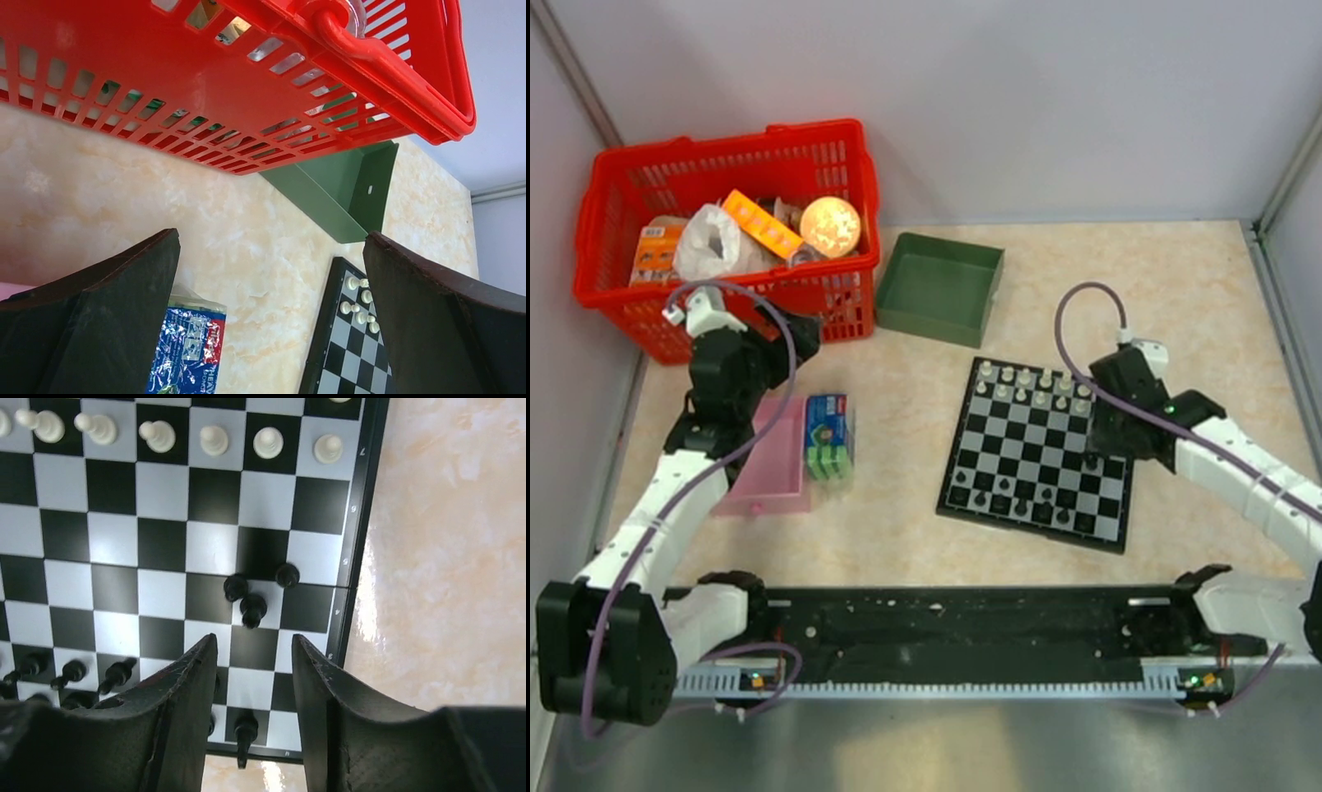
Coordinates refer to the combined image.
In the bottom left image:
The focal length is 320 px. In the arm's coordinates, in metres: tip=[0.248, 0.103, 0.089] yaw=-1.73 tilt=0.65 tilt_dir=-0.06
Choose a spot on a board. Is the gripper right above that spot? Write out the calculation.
Board: at (165, 546)
Going straight down, the gripper lands at: (261, 616)
Error right in the picture ≈ -0.062 m
Error up in the picture ≈ 0.039 m
Picture right, in the arm's axes = (cos(yaw), sin(yaw)) = (cos(-1.73), sin(-1.73)) = (-0.159, -0.987)
Picture up, in the arm's axes = (-sin(yaw), cos(yaw)) = (0.987, -0.159)
Move = error right × picture right + error up × picture up = -0.062 × (-0.159, -0.987) + 0.039 × (0.987, -0.159) = (0.048, 0.055) m
Target = tip + move = (0.248, 0.103) + (0.048, 0.055) = (0.296, 0.158) m
Distance to move = √(0.048² + 0.055²) = 0.073 m
Lined up (within 0.02 m)? 0.073 ≥ 0.02, so no
